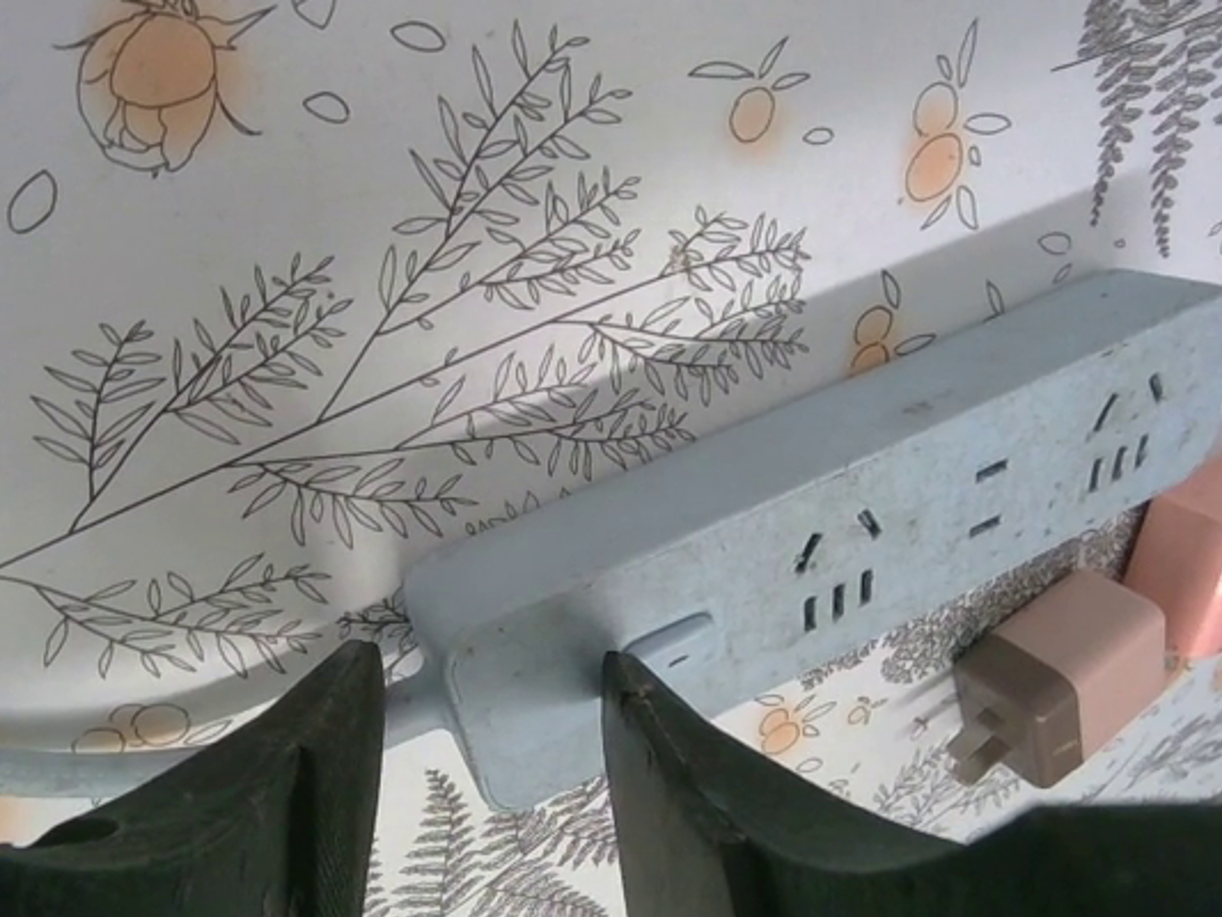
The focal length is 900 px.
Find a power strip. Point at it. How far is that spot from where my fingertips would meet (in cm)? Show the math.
Where the fingertips would meet: pixel (489, 665), depth ~ 14.9 cm
Power strip: pixel (799, 533), depth ~ 15.3 cm
Forward = object depth - fingertip depth = 15.3 - 14.9 = 0.4 cm
Right of the fingertips ~ 5.3 cm
Down from the fingertips ~ -2.2 cm
Straight-line distance = sqrt(forward**2 + right**2 + down**2) = sqrt(0.4**2 + 5.3**2 + (-2.2)**2) = 5.8 cm
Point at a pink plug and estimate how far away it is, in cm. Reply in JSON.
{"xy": [1175, 567], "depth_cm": 23.3}
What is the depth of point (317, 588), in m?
0.154
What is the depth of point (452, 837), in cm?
19.7
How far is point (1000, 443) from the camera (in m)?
0.163
